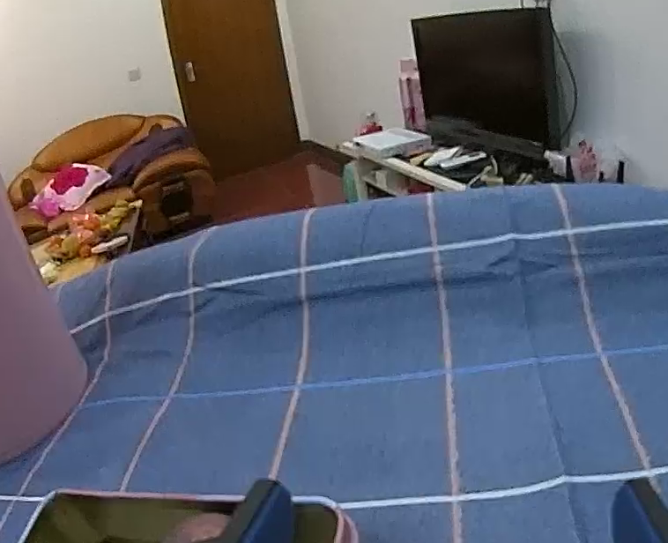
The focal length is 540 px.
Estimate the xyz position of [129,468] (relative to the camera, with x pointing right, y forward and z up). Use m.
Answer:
(-0.123, 0.284, -0.108)

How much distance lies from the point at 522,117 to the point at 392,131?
82.0cm

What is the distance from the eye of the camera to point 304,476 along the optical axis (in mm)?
249

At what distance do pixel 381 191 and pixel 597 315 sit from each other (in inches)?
79.85

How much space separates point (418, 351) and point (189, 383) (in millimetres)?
152

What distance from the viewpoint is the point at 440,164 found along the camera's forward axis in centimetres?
182.2

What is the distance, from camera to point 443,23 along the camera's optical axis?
1.776 m

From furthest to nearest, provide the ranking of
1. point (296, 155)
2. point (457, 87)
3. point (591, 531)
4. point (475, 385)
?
point (296, 155)
point (457, 87)
point (475, 385)
point (591, 531)

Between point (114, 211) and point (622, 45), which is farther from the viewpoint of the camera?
point (114, 211)

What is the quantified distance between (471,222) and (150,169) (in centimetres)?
308.0

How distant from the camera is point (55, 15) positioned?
11.204ft

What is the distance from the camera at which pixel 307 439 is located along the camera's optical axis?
27.4cm

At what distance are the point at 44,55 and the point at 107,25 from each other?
0.535 meters

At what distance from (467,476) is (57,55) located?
4.364 metres

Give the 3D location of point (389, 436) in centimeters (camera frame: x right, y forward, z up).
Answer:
(2.6, 26.1, -8.3)

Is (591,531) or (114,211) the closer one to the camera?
(591,531)

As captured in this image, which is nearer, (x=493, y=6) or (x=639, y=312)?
(x=639, y=312)

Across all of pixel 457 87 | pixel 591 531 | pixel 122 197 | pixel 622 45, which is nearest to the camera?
pixel 591 531

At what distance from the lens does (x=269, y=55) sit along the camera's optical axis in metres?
4.166

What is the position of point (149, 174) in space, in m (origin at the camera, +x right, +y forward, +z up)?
(-1.125, 3.093, 0.600)

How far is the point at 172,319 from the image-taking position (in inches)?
15.56

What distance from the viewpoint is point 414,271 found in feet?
1.128

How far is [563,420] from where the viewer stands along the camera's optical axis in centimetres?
23.8
